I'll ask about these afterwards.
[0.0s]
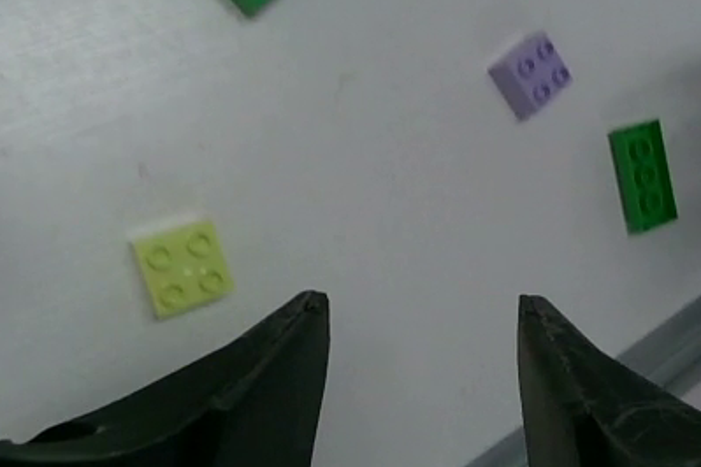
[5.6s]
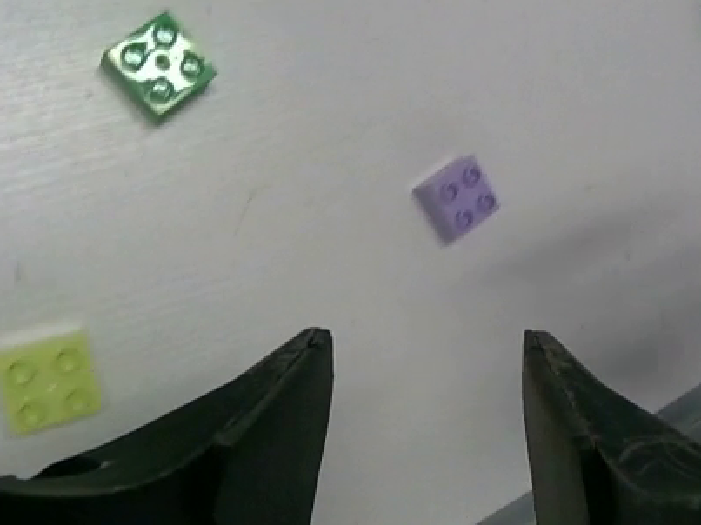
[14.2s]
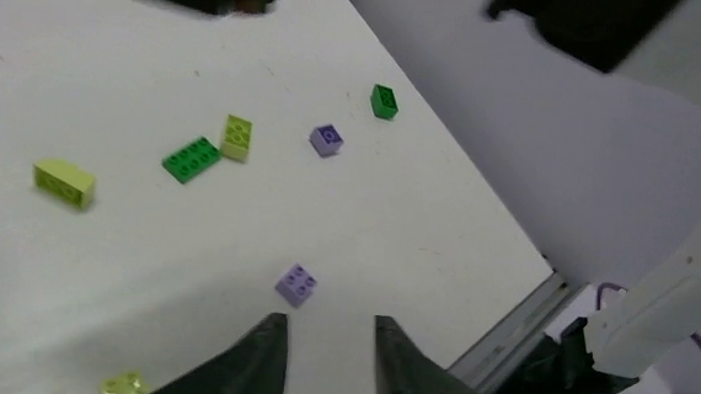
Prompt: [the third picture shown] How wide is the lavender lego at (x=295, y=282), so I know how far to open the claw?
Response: I'd estimate 3.7 cm.

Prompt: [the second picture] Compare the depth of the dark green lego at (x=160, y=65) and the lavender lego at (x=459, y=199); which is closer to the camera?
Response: The closer one is the dark green lego.

